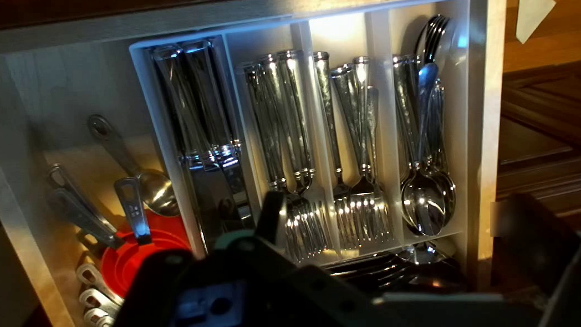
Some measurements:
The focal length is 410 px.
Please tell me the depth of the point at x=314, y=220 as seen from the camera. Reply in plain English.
The point at x=314, y=220 appears at a camera distance of 0.422 m.
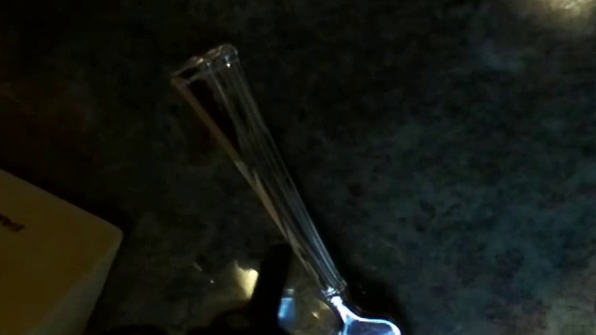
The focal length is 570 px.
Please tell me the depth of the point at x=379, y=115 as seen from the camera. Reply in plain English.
The point at x=379, y=115 appears at a camera distance of 0.229 m.
